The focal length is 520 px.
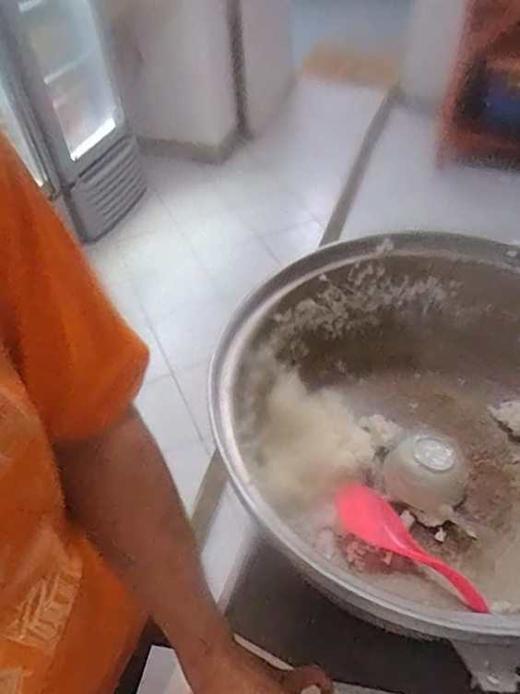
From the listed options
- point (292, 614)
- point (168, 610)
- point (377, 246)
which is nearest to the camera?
point (168, 610)

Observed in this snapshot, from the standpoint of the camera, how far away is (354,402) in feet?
2.370

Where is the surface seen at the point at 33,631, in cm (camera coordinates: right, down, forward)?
(-14.2, 17.8, 32.6)

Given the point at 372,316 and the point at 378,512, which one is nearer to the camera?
the point at 378,512

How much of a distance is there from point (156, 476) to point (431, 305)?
1.638 feet

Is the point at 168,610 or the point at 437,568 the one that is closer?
the point at 168,610

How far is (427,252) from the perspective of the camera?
709 millimetres

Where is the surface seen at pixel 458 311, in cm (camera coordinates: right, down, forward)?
(28.8, -5.1, 75.2)

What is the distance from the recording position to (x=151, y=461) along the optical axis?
17.42 inches

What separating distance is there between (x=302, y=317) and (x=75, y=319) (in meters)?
0.405

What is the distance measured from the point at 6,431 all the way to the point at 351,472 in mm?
446

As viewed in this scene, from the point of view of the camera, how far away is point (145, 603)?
0.411m

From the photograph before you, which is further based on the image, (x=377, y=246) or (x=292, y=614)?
(x=377, y=246)

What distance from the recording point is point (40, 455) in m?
0.325

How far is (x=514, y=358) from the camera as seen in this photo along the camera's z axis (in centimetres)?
70.8

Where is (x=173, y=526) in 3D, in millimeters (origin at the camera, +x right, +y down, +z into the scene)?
(-72, 150, 436)

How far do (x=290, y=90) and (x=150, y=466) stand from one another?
327 millimetres

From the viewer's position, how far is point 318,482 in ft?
2.068

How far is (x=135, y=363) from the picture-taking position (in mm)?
423

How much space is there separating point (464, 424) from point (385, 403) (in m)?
0.105

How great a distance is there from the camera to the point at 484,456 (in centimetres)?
66.3

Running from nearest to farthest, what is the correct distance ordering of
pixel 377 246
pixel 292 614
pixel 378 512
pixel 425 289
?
pixel 292 614 → pixel 378 512 → pixel 377 246 → pixel 425 289

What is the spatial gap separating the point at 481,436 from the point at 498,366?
11.2 centimetres
